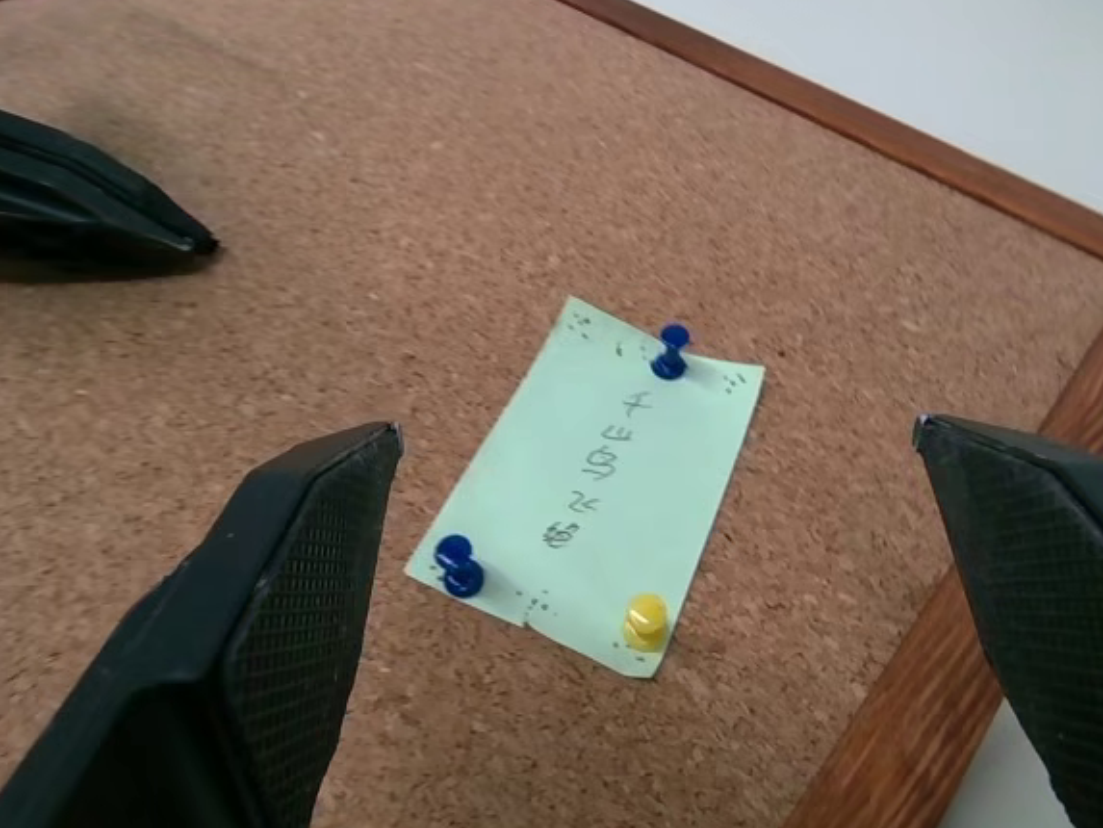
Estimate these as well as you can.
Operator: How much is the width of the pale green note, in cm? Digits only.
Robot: 5.1
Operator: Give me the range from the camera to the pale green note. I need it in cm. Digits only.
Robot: 15.7
